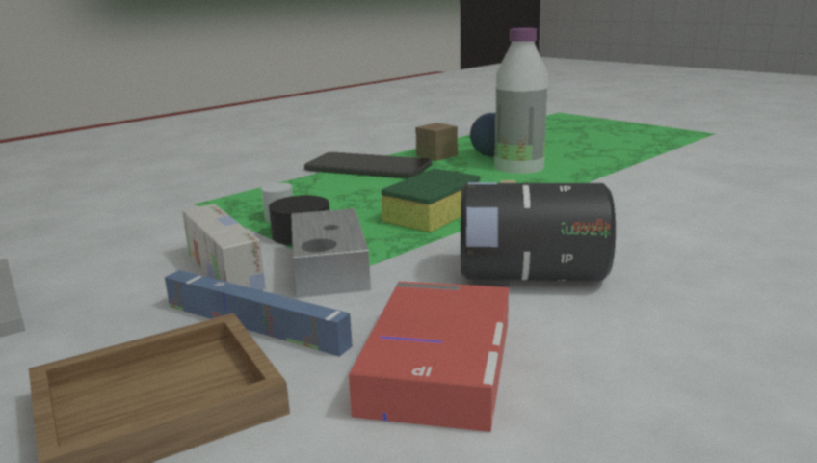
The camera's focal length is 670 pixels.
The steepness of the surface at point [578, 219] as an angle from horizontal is 56 deg.
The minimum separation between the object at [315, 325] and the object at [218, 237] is 0.016 metres.
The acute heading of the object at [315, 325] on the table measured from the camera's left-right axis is 30 deg.
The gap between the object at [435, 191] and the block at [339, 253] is 0.054 metres.
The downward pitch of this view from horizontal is 21 deg.
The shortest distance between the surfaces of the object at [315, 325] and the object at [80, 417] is 0.014 metres.
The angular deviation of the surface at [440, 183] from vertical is 90 deg.
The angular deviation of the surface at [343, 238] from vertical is 90 deg.
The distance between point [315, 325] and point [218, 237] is 0.133 metres.
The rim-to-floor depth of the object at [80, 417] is 0.012 metres.
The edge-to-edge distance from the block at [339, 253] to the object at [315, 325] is 0.040 metres.
